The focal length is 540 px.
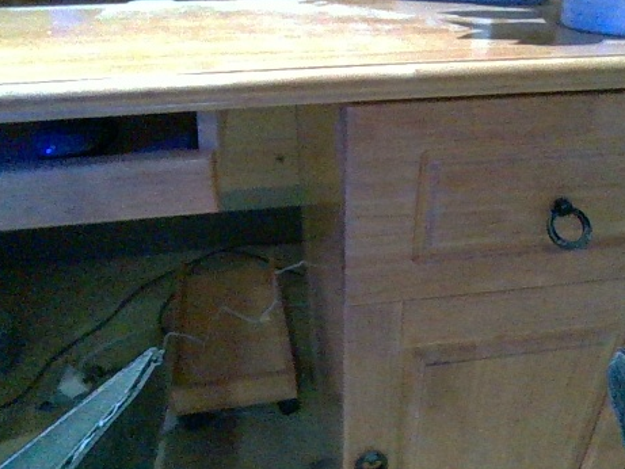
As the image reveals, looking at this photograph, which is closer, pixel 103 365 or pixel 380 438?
pixel 380 438

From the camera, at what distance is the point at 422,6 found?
28.19 inches

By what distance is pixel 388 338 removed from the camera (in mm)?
553

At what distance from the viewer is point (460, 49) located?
1.491 feet

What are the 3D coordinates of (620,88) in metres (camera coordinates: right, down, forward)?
(0.259, -0.123, 0.442)

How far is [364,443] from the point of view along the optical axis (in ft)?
2.083

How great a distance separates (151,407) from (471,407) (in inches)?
23.84

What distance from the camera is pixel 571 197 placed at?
487 millimetres

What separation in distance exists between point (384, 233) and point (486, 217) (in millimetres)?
95

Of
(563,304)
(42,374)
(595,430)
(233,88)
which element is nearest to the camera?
(233,88)

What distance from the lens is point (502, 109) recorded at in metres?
0.433

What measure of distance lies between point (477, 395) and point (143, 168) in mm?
451

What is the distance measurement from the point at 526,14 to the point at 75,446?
688 mm

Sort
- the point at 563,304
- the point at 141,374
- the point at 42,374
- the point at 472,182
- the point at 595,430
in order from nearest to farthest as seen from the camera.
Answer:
the point at 141,374 < the point at 472,182 < the point at 563,304 < the point at 595,430 < the point at 42,374

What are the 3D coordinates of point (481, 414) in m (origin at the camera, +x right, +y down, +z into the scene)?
(0.206, 0.218, 0.639)

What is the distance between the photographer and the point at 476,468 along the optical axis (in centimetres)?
69.5

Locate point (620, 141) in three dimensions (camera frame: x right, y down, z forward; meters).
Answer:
(0.272, -0.082, 0.464)

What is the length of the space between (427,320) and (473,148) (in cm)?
18.9

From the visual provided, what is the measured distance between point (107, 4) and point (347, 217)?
549 millimetres

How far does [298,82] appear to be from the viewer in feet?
1.317

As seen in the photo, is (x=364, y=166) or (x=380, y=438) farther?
(x=380, y=438)

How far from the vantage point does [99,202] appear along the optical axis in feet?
1.372
